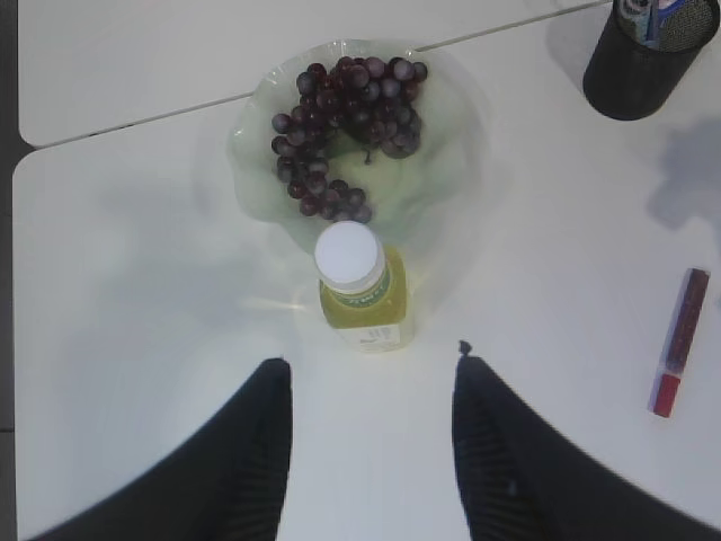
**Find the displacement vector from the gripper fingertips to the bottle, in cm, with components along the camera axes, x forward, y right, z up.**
21.3, -0.1, 0.8

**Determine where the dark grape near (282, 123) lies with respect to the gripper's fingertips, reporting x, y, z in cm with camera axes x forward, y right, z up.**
39.9, -7.7, 15.3

